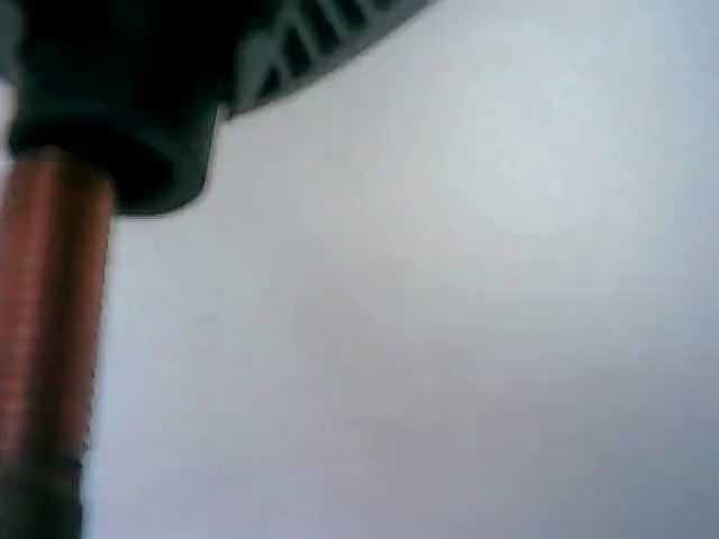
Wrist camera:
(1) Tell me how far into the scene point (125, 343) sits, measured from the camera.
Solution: It's 19.1 centimetres away.
